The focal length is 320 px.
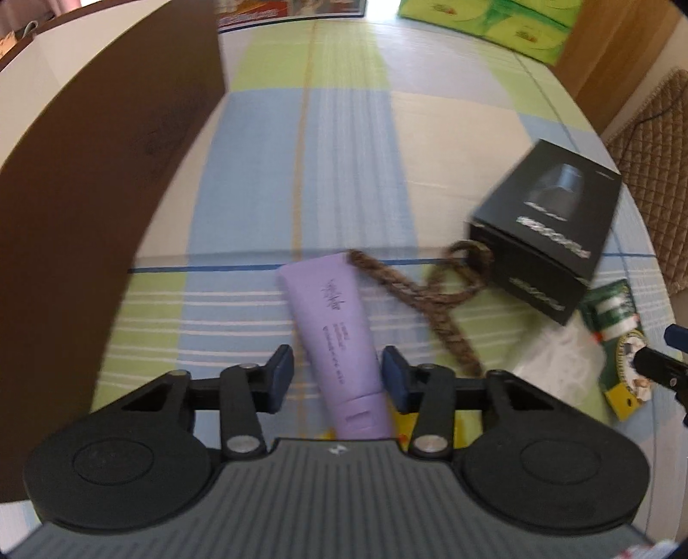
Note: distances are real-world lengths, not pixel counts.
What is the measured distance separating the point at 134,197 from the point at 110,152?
39 mm

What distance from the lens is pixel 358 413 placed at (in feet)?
0.442

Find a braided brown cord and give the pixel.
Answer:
[430, 296]

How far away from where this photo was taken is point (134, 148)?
0.483 feet

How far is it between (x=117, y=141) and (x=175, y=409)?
0.143 metres

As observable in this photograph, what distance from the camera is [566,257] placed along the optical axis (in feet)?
0.427

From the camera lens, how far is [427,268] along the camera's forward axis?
19.1cm

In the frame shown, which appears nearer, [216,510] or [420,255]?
[216,510]

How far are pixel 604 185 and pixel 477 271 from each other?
0.118m

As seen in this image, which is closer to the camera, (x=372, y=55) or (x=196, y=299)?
(x=196, y=299)

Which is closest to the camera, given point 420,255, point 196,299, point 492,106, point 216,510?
point 216,510

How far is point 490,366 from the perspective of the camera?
170 millimetres

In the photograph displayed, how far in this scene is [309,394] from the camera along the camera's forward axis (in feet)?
0.519

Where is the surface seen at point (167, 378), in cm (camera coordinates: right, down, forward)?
(-5.2, 3.2, 8.4)

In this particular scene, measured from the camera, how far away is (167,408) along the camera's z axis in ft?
0.222

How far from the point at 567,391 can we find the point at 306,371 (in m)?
0.153

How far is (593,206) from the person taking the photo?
146 mm

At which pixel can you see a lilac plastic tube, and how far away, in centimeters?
(340,336), 15.1 centimeters

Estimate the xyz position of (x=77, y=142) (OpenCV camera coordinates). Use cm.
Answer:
(-11.8, -6.0, 10.0)

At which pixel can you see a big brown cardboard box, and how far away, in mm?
(99, 180), 126 mm
